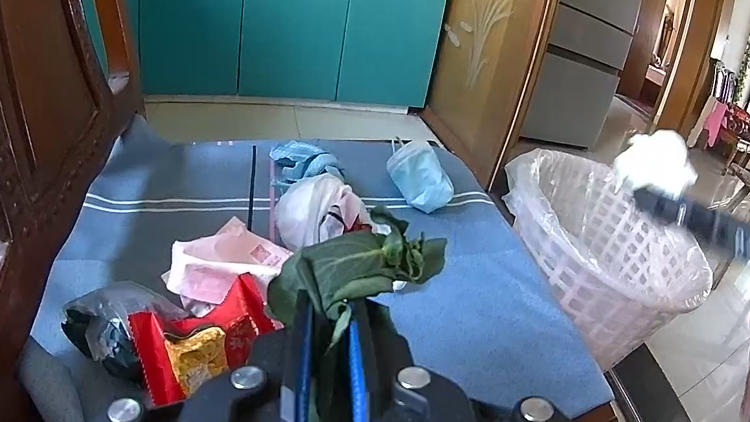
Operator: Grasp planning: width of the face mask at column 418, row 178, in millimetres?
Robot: I'd say 50 mm.
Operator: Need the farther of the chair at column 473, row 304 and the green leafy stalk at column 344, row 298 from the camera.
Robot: The chair, by depth.
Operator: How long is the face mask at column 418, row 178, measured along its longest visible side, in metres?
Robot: Roughly 0.071 m.
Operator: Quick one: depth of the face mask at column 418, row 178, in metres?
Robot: I'd say 0.388 m.
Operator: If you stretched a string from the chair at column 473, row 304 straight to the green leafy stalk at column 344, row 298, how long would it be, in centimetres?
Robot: About 22.8 cm, straight-line.
